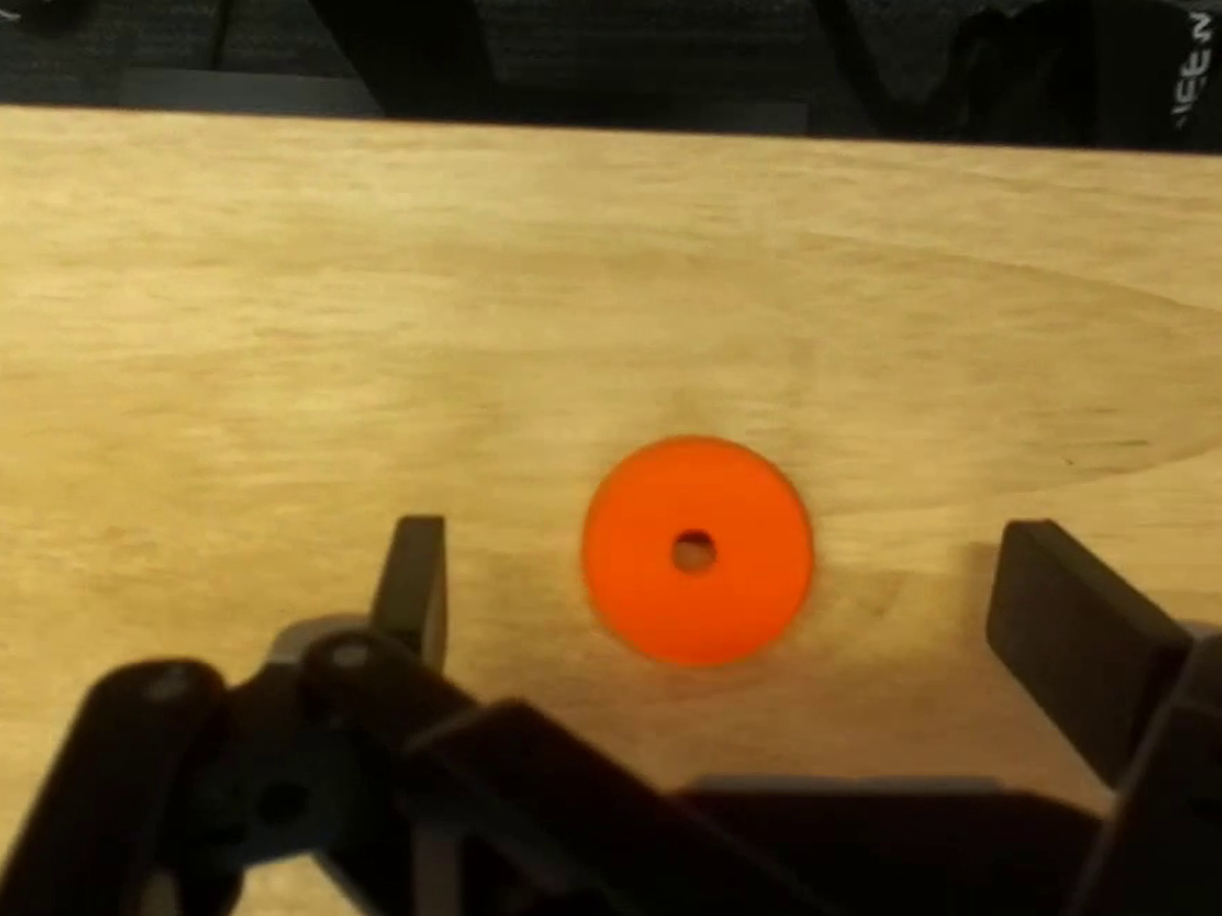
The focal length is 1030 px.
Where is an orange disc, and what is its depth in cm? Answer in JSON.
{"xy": [698, 537], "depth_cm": 16.9}
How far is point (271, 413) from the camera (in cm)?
18.0
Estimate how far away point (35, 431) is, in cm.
18.3
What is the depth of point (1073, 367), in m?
0.170
